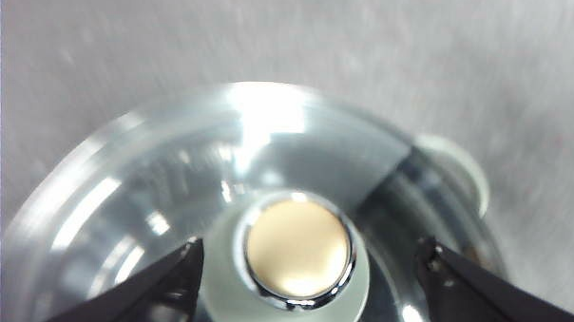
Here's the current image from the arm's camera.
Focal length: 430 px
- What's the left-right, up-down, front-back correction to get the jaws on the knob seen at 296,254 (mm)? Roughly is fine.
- left 5 millimetres, down 15 millimetres and forward 22 millimetres
